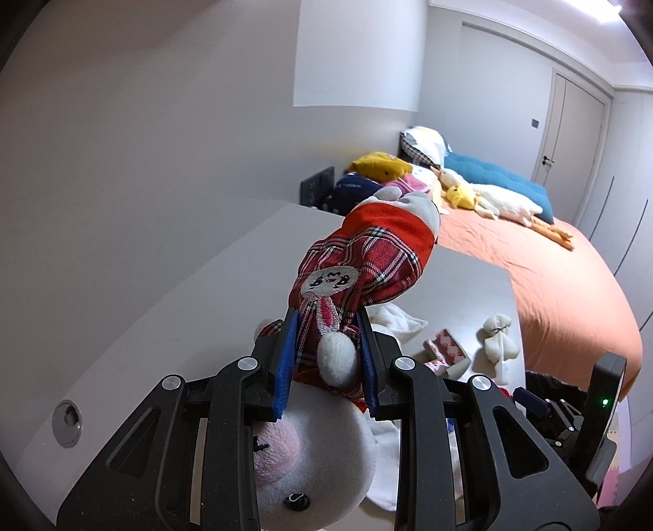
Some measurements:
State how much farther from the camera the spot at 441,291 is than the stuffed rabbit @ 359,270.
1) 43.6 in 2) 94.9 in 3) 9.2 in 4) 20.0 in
3) 9.2 in
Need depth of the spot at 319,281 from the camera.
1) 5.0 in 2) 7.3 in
1) 5.0 in
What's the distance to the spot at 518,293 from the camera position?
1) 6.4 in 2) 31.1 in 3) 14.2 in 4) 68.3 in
2) 31.1 in
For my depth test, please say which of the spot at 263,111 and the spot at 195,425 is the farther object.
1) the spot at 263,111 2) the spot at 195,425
1) the spot at 263,111
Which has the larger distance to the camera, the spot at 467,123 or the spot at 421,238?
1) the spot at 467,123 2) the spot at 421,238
1) the spot at 467,123
